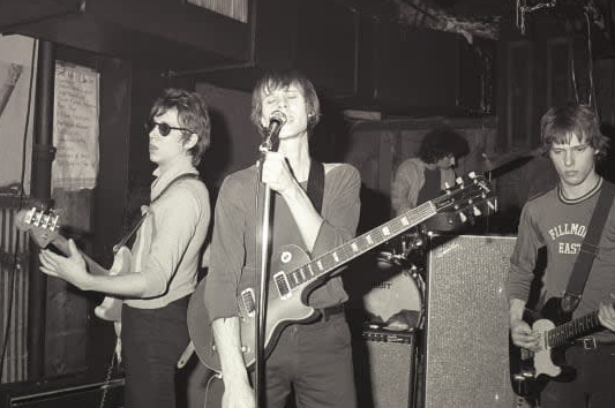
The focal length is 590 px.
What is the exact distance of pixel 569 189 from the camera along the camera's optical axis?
112 inches

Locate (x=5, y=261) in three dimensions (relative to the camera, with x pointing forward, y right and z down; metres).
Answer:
(3.78, -1.96, 0.37)

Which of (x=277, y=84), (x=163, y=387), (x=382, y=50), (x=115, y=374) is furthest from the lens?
(x=382, y=50)

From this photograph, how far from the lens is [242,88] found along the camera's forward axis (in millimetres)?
5311

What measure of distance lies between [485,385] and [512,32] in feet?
16.0

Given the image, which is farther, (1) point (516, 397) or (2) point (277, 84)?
(1) point (516, 397)

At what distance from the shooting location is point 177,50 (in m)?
3.75

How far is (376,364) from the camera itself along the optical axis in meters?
3.75

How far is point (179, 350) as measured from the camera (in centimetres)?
276

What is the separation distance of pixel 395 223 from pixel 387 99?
3.53 metres

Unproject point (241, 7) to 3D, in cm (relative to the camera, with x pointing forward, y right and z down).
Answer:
(410, -46, -138)

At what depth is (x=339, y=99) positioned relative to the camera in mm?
5483

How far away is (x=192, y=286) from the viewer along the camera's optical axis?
9.51 ft

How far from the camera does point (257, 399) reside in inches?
72.0

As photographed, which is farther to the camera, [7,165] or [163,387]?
[7,165]

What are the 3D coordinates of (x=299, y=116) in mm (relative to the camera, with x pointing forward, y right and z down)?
(2224, -31, -329)

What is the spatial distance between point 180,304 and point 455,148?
5100 mm

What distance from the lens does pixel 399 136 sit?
7.74 metres

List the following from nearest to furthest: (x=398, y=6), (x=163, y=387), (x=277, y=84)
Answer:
(x=277, y=84)
(x=163, y=387)
(x=398, y=6)

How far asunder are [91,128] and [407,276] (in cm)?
249

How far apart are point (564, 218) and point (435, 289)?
3.19ft

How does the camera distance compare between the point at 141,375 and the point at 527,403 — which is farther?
the point at 527,403

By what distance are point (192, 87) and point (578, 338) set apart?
3.35 metres
